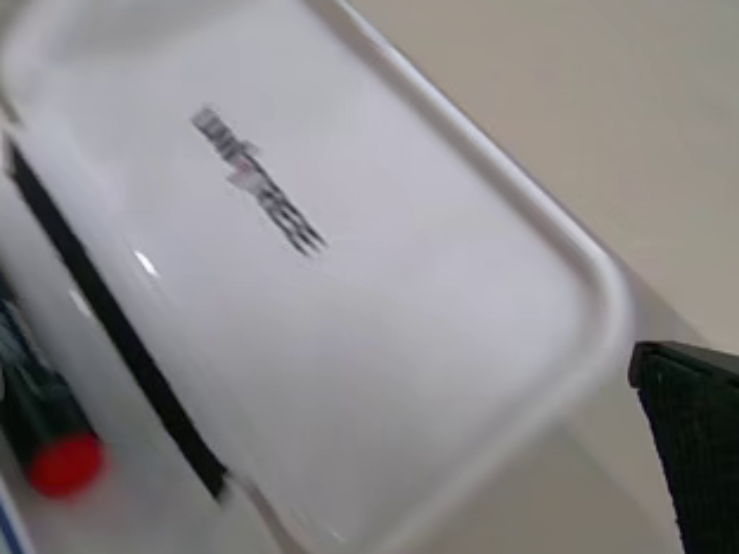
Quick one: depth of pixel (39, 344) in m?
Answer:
0.212 meters
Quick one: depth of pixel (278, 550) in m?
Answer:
0.200 meters
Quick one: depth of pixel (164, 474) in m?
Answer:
0.208 meters
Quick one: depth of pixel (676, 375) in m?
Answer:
0.098 meters
